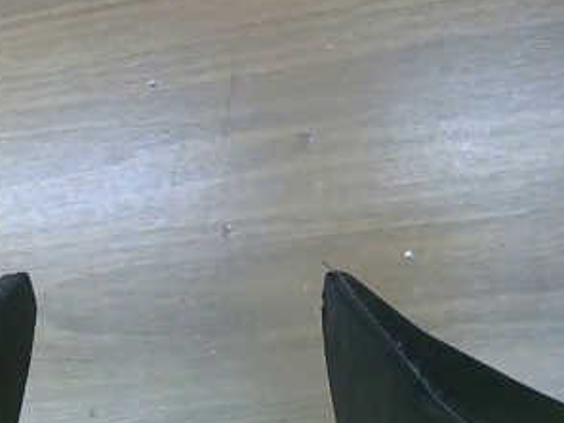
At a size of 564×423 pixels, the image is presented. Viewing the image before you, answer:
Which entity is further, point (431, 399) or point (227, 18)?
point (227, 18)

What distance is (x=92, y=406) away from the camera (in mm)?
312

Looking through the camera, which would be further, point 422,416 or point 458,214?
point 458,214

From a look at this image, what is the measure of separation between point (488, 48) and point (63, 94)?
0.566 ft

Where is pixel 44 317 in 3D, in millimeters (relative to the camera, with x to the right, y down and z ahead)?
(-102, 46, 316)

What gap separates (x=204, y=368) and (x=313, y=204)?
80 mm

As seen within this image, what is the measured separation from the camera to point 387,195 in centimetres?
29.2

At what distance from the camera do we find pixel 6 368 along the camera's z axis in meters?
0.124

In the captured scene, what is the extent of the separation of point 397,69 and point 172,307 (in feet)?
0.427

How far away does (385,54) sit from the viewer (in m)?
0.291

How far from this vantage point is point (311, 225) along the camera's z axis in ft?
0.973

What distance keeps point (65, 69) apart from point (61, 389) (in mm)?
137

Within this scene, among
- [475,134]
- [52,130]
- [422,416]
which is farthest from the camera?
[52,130]

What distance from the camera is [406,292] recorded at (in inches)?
11.46

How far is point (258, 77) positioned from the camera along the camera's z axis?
0.982 feet

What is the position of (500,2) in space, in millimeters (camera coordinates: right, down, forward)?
(80, -77, 284)

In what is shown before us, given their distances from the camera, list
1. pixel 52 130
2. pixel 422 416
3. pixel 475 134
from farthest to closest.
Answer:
1. pixel 52 130
2. pixel 475 134
3. pixel 422 416

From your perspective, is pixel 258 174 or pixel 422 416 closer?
pixel 422 416

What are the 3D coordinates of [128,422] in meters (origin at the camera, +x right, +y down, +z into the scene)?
(-0.064, 0.088, 0.310)

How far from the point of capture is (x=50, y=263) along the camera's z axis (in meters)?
0.315

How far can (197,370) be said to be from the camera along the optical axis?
305mm

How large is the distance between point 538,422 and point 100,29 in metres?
0.272

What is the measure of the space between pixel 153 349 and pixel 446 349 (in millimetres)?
221
